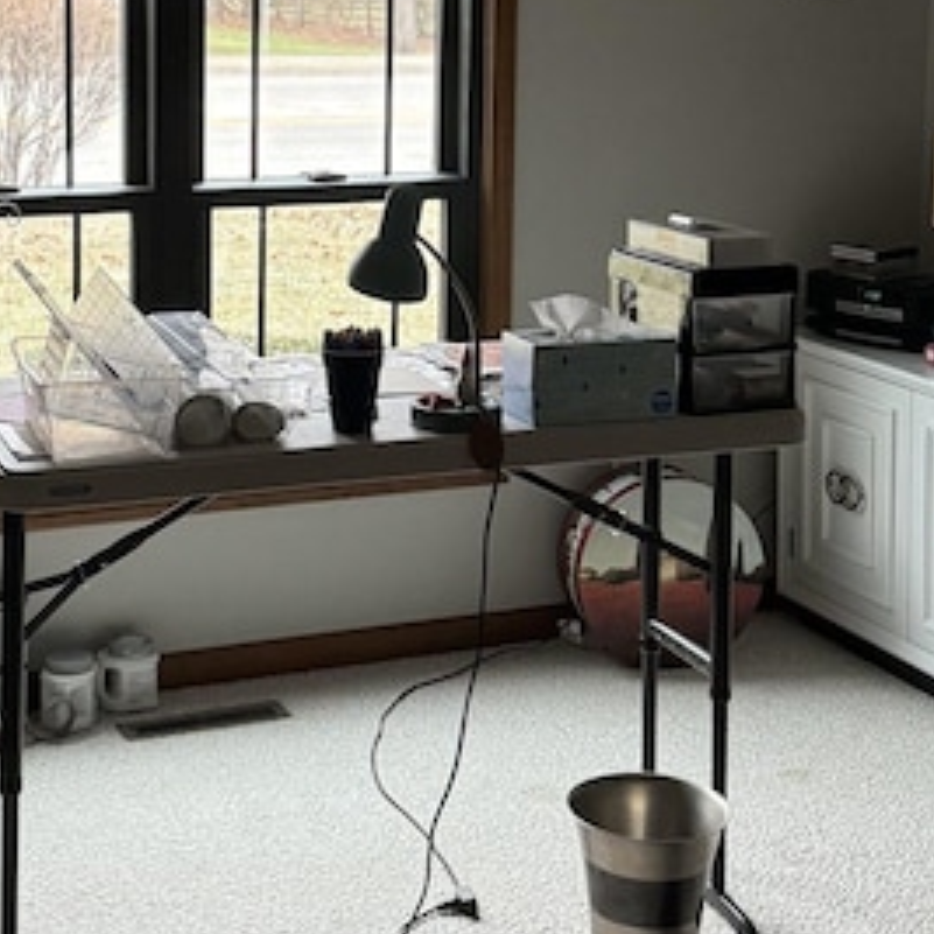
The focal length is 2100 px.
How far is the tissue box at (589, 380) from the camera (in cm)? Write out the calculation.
Edge pixels: (501, 381), (679, 380)
Physical size ≈ 29.4 cm
Size in the image = sqrt((679 - 501)^2 + (381 - 380)^2) = 178 px
Depth = focal length * physical size / size in the image = 2100 * 29.4 / 178 = 346.9 cm
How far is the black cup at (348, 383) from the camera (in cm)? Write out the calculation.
Edge pixels: (352, 326), (352, 441)
Physical size ≈ 18.4 cm
Size in the image = 441 - 326 = 115 px
Depth = focal length * physical size / size in the image = 2100 * 18.4 / 115 = 336.0 cm
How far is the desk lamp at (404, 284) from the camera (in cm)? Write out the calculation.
Edge pixels: (384, 203), (493, 429)
Physical size ≈ 39.4 cm
Size in the image = sqrt((493 - 384)^2 + (429 - 203)^2) = 251 px
Depth = focal length * physical size / size in the image = 2100 * 39.4 / 251 = 329.6 cm
